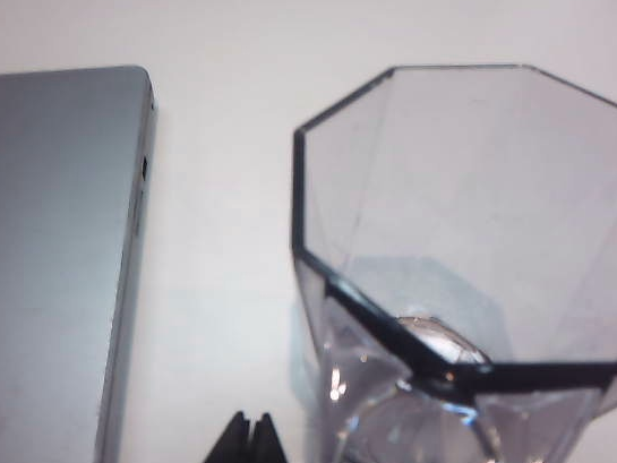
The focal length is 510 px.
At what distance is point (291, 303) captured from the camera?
198 mm

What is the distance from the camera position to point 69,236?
19.2cm

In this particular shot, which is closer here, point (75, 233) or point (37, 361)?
point (37, 361)

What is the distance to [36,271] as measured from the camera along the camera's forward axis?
0.182 m

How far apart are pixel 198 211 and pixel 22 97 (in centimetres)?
10.5

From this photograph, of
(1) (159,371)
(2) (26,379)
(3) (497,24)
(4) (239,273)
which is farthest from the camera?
(3) (497,24)

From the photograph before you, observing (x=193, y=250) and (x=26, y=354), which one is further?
(x=193, y=250)

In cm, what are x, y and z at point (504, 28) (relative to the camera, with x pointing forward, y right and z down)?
(32.3, 12.1, -12.6)

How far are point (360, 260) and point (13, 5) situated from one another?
0.309 meters

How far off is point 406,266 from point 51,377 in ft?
0.432

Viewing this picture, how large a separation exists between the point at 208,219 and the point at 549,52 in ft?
0.740

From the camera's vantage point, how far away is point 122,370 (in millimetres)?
179

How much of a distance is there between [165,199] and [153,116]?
0.049 m

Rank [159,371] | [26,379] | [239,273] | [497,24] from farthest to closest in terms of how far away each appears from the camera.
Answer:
[497,24] > [239,273] > [159,371] > [26,379]

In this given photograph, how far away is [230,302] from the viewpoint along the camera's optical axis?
198 mm

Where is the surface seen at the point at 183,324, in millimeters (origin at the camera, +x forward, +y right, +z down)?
(192, -47, 35)

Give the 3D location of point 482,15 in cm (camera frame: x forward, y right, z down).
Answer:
(33.3, 11.2, -13.8)

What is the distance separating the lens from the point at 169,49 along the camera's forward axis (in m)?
0.311

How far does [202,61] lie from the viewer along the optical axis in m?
0.302

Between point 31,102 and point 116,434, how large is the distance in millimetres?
163

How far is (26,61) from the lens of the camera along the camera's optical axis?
0.303 m

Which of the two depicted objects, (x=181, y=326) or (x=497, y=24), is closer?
(x=181, y=326)

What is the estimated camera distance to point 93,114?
0.779ft
